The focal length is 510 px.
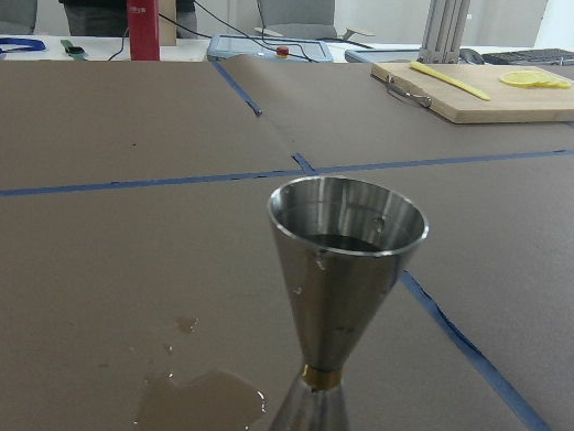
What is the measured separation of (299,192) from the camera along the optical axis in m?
0.164

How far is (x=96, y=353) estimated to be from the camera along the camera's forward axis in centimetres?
25.6

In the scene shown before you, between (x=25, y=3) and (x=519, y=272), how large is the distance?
2101 millimetres

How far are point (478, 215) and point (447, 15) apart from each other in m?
0.549

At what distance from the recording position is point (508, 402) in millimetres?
245

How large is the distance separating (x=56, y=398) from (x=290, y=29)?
246.6 cm

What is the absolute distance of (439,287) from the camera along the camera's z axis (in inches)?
12.77

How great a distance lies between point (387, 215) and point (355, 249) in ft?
0.049

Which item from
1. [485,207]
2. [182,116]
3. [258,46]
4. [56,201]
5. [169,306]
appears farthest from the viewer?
[258,46]

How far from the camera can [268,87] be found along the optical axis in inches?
27.28

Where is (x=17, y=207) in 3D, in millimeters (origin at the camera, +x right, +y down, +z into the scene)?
(-192, -5, 372)

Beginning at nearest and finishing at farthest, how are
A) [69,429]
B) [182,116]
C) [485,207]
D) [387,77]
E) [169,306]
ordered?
[69,429] < [169,306] < [485,207] < [182,116] < [387,77]

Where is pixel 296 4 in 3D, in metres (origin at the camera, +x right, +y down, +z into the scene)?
(0.049, -1.023, 2.490)

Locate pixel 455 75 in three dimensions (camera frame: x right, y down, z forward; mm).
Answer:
(256, -213, 771)

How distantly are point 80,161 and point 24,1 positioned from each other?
182.8 centimetres

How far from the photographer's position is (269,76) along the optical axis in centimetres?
73.6

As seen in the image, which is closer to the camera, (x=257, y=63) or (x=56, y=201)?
(x=56, y=201)

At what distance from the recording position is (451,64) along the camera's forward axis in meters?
0.838

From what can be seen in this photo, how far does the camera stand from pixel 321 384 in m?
0.177

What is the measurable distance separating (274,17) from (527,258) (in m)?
2.318

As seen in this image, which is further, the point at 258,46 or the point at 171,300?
the point at 258,46

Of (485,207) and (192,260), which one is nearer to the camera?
(192,260)

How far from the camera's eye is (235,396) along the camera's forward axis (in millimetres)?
239
